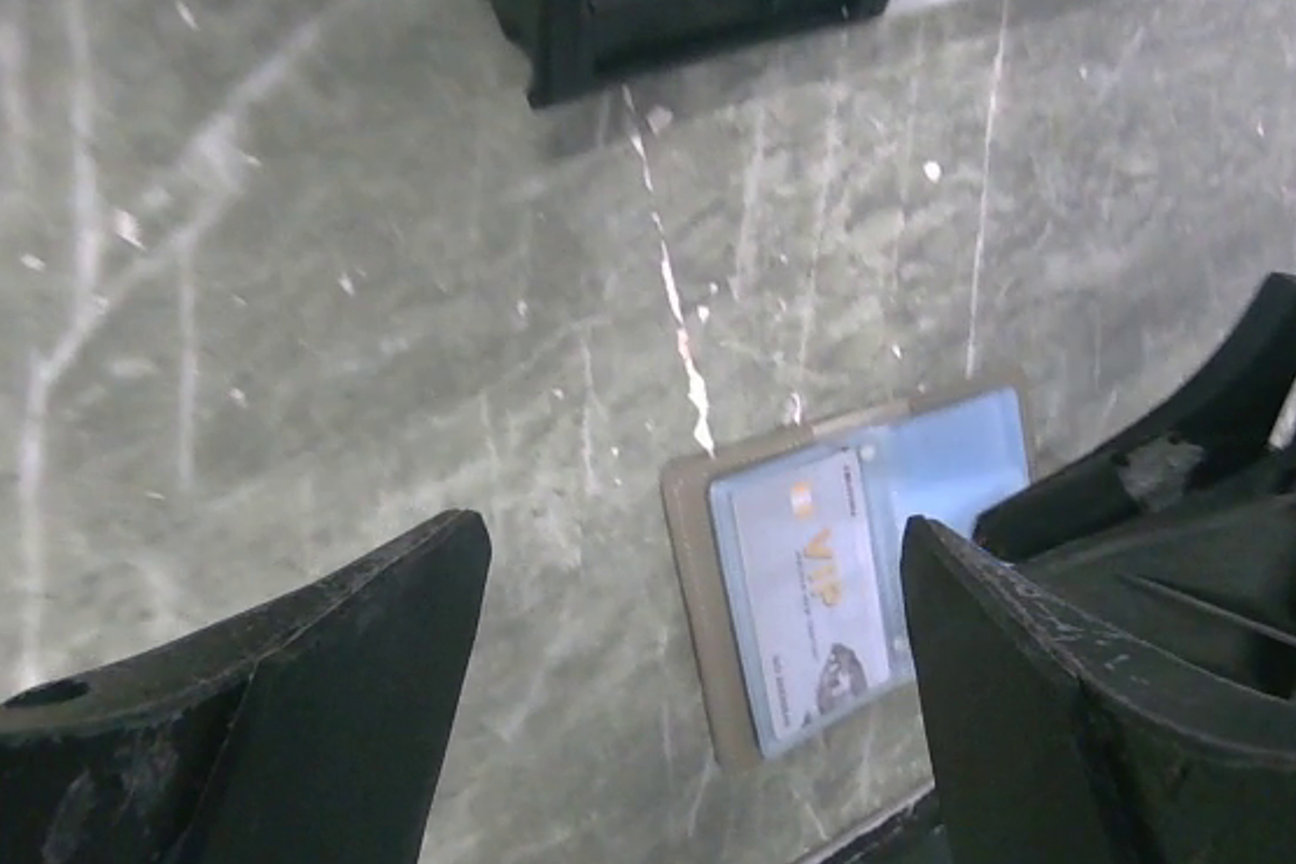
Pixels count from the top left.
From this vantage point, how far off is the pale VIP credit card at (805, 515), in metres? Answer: Around 0.306 metres.
